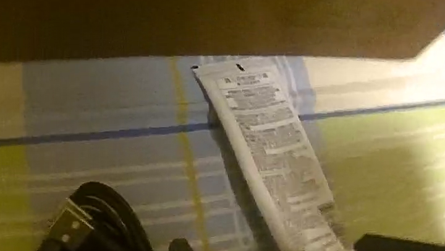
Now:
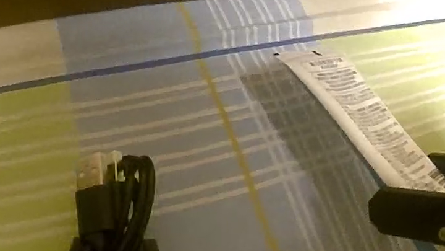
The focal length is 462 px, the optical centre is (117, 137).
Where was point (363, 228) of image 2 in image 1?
out of view
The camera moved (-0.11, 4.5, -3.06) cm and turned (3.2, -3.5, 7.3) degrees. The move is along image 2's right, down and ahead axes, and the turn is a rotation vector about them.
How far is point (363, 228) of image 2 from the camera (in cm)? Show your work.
In image 1: out of view, so can't triangulate
Depth ≈ 19.3 cm
